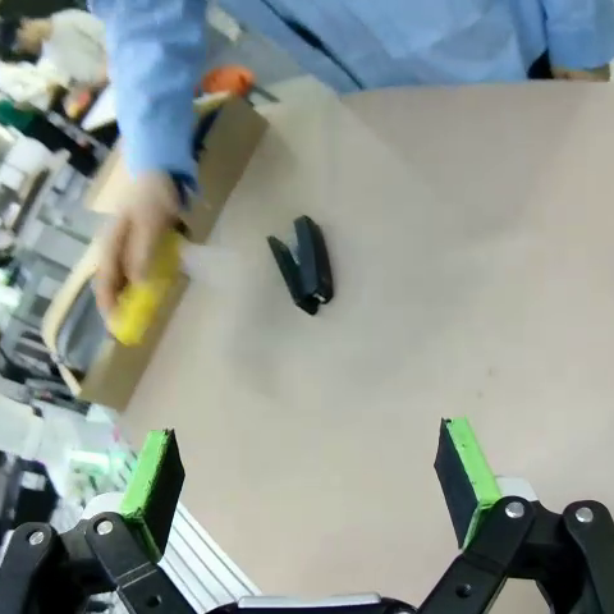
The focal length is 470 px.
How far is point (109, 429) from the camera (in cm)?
98.0
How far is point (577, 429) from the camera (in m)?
0.284
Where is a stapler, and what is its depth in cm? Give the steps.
Position in the image: (303, 262)
Edge pixels: (282, 276), (327, 256)
Apparent size = sqrt((327 - 282)**2 + (276 - 256)**2) = 49 px
True size ~ 5.5 cm
Depth = focal length * true size / apparent size = 470 * 5.5 / 49 = 52.8 cm
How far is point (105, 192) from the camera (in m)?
0.904
